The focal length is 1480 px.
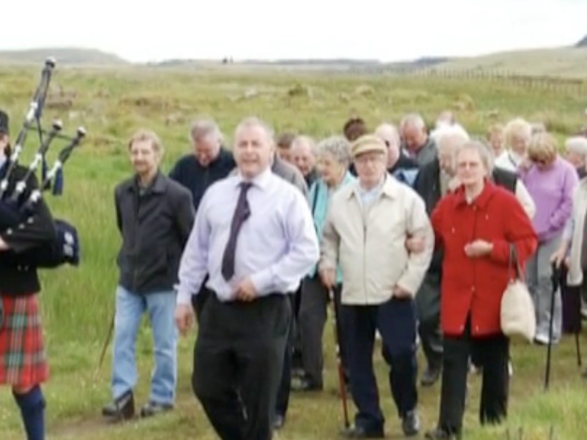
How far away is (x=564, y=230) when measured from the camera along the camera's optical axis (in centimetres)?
1258

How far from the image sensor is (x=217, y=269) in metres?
7.90

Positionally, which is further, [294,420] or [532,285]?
[532,285]

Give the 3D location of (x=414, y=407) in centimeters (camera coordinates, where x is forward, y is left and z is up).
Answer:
(1002, -81, -126)

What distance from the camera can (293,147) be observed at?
11.2 meters

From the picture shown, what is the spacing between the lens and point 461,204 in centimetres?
919

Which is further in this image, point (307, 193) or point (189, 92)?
point (189, 92)

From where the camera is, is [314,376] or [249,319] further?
[314,376]

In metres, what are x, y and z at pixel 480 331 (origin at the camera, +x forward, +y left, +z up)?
(9.12, -1.14, -0.69)

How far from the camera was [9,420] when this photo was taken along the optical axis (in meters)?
10.4

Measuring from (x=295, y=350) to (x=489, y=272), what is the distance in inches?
126

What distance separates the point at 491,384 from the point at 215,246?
8.10ft

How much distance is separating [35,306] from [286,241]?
56.7 inches

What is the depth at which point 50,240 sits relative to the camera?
775 centimetres

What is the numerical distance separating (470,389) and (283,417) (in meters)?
2.10

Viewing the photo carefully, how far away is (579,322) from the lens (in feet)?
44.7

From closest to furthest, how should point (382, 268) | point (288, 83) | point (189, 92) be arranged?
1. point (382, 268)
2. point (189, 92)
3. point (288, 83)

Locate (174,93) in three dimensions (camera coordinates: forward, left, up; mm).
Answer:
(55228, 4448, 4737)

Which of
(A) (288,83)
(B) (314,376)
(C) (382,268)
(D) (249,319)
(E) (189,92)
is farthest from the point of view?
(A) (288,83)

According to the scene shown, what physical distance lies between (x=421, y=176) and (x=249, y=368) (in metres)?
4.09

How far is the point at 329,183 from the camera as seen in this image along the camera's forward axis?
34.8 ft

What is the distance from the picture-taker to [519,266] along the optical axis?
358 inches

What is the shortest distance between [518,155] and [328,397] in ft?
10.3
